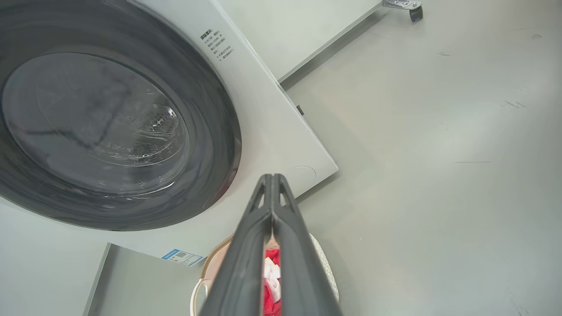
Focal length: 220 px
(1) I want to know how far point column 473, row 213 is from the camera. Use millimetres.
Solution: about 400 millimetres
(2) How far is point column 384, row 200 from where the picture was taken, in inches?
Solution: about 20 inches
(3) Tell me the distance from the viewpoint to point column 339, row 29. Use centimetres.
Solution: about 94 centimetres
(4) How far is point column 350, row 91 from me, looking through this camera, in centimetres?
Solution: about 82 centimetres
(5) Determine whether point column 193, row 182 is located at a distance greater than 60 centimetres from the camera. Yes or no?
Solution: no
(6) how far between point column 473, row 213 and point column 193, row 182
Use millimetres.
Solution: about 565 millimetres
